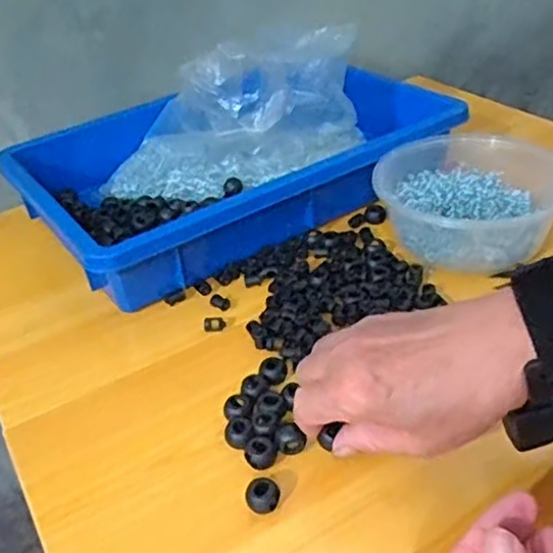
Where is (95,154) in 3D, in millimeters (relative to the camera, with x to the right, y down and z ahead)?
(-174, -117, 633)

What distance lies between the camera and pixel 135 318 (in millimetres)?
484

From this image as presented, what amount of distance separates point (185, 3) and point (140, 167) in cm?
16.5

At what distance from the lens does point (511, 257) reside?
0.48m

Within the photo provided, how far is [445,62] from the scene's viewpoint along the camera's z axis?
967 mm

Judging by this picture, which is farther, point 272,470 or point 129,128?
point 129,128

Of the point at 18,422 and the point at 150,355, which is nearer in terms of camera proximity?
the point at 18,422

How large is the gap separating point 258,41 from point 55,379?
1.336 feet

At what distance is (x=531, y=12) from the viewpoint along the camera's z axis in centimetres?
98.6

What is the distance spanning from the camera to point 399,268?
1.616ft

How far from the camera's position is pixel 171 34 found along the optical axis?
2.109 ft

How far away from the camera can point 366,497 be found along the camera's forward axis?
0.35 m

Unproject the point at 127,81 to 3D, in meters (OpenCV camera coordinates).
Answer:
(-0.147, -0.192, 0.650)

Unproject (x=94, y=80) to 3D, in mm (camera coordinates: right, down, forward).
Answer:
(-176, -189, 636)

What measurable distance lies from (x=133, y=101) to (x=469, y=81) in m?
0.55

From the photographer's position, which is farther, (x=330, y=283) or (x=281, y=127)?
(x=281, y=127)

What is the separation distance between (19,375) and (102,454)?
0.10m

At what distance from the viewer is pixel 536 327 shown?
11.47 inches

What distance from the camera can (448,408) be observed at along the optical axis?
0.30 m

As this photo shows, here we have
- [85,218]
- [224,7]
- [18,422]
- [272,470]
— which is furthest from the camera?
[224,7]

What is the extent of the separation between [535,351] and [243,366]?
197 mm

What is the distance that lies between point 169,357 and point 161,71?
333 mm

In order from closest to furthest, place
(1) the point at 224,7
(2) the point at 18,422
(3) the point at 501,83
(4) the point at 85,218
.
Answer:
(2) the point at 18,422 → (4) the point at 85,218 → (1) the point at 224,7 → (3) the point at 501,83
